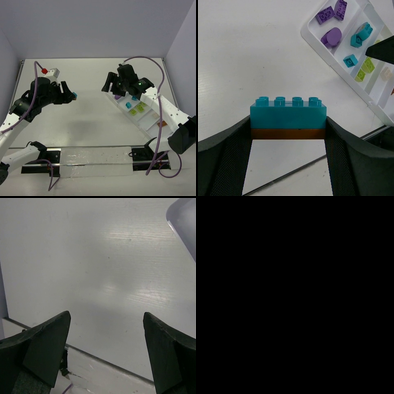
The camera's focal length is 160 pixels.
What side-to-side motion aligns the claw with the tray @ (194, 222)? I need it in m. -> right by 0.140
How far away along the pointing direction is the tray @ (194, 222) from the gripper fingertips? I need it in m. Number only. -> 0.179
